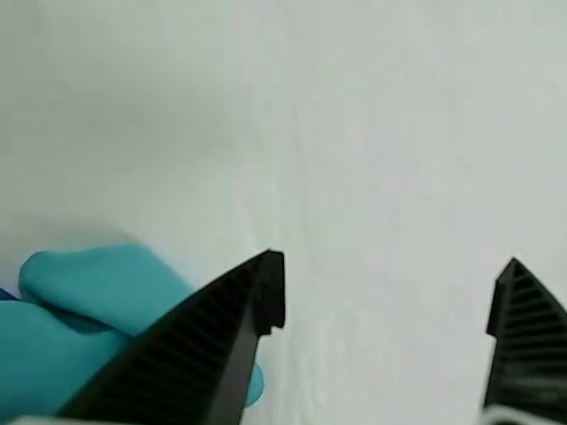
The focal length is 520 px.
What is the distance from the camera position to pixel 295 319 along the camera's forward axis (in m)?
0.246

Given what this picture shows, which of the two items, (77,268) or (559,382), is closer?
(559,382)

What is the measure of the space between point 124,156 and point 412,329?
0.156 m

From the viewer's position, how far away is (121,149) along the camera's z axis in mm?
249

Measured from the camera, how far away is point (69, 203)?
257 mm

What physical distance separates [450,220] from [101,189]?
6.42 inches

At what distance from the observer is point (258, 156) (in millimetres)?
238

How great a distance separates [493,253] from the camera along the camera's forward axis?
0.226m

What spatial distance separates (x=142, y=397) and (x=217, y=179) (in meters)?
0.163

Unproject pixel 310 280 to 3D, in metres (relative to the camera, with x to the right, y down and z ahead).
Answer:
(0.012, 0.031, 0.242)

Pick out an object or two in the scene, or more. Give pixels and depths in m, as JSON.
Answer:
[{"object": "blue shirt", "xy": [47, 326], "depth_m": 0.205}]

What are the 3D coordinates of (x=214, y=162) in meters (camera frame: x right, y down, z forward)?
(-0.032, -0.023, 0.242)

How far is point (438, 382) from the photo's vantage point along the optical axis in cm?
23.8

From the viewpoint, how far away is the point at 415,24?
21.9 centimetres

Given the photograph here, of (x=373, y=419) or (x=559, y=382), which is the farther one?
(x=373, y=419)

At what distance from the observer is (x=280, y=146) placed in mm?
236

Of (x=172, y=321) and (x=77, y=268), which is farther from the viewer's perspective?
(x=77, y=268)

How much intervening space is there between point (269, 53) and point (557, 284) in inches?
6.36
